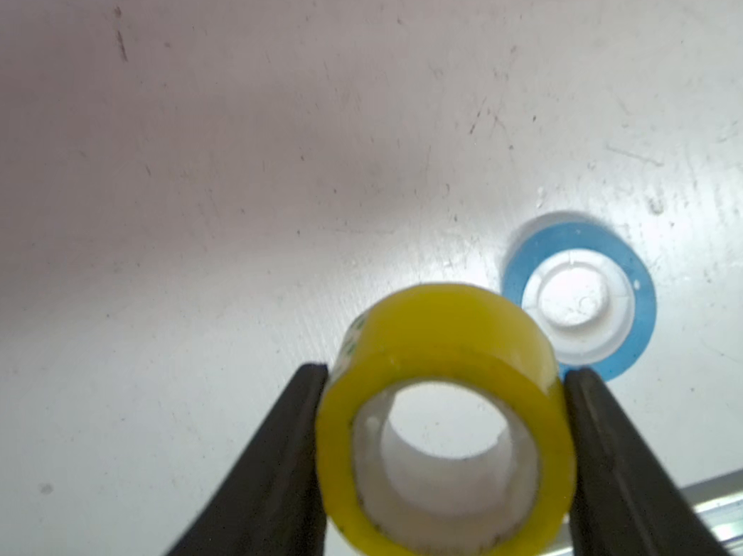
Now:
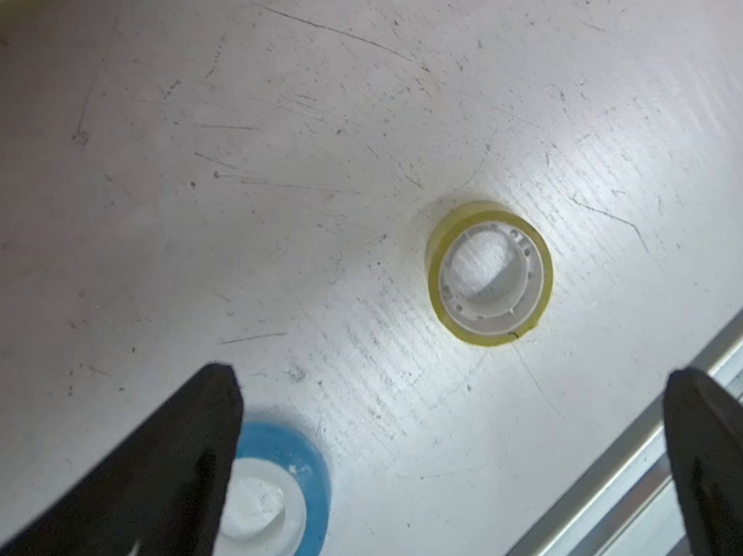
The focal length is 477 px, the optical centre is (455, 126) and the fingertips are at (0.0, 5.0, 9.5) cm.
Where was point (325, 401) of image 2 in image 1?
[669, 243]
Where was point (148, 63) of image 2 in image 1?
out of view
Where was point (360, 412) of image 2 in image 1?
[695, 268]
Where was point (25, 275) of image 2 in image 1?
[477, 13]
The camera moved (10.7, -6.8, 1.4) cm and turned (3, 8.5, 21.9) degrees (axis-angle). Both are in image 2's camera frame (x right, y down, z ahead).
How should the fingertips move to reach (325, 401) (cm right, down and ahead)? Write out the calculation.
Same point in image 1: (669, 243)
Lens distortion: small
Without the rotation = (669, 243) rotated by (-3, -8.5, -21.9) degrees = (623, 190)
Parallax in x = 623 - 325 = 298 px
Pixels from centre = 623 - 455 = 168 px
Depth = (focal length * move right - pixels from centre * move ahead) / parallax = (477 * 10.7 - 168 * 1.4) / 298 = (5103.9 - 235.2) / 298 = 4868.7 / 298 = 16.3 cm
Right of the camera ≈ -4.4 cm
Down from the camera ≈ 8.8 cm
From the fingertips = (right, down, depth) - fingertips = (-4.4, 8.8, 16.3) - (0.0, 5.0, 9.5) = (-4.4, 3.8, 6.8) cm
Between the fingers? no
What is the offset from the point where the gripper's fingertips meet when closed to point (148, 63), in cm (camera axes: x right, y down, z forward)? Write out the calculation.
Same point in image 1: out of view, so can't triangulate
Depth ≈ 15.6 cm
Right of the camera ≈ -10.0 cm
Down from the camera ≈ -1.9 cm
From the fingertips = (right, down, depth) - fingertips = (-10.0, -1.9, 15.6) - (0.0, 5.0, 9.5) = (-10.0, -6.9, 6.1) cm
Between the fingers? no
